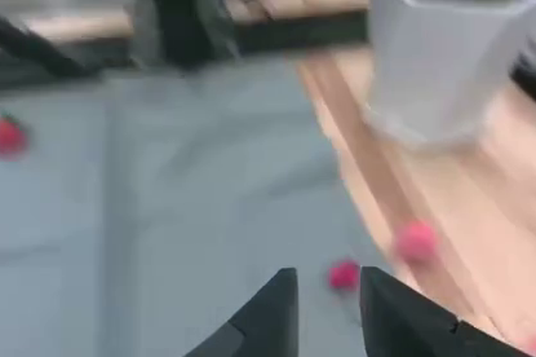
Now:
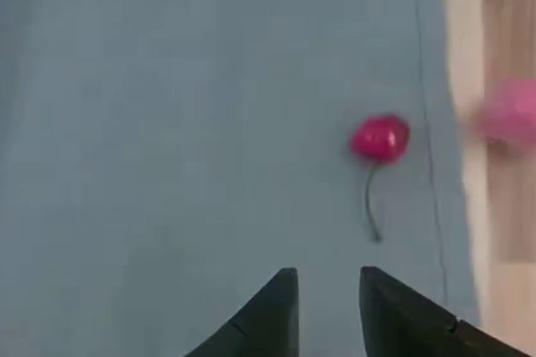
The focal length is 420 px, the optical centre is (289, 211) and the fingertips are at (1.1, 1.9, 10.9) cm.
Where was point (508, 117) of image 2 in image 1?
[408, 242]
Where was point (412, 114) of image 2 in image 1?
[355, 256]
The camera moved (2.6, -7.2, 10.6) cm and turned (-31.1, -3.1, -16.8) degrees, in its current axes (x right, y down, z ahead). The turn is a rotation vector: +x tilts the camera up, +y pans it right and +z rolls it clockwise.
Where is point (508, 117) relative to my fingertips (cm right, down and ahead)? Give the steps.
Same point in image 1: (408, 242)
Lens distortion: small
Corrected for the turn = (408, 242) rotated by (31.1, 3.1, 16.8) degrees = (466, 44)
Disparity in y = 44 - 117 = -73 px
Pixels from centre = 44 - 211 = -167 px
Depth = (focal length * move down - pixels from centre * move ahead) / disparity = (420 * (-7.2) - (-167) * 10.6) / (-73) = (-3024 - (-1770.2)) / (-73) = -1253.8 / (-73) = 17.2 cm
Right of the camera = (x - centre x) * depth / focal length = (508 - 289) * 17.2 / 420 = 9.0 cm
Down from the camera = (y - centre y) * depth / focal length = (117 - 211) * 17.2 / 420 = -3.8 cm
Offset = (right, down, depth) - fingertips = (9.0, -3.8, 17.2) - (1.1, 1.9, 10.9) = (7.9, -5.7, 6.3) cm
Would the fingertips close on that exact spot? no
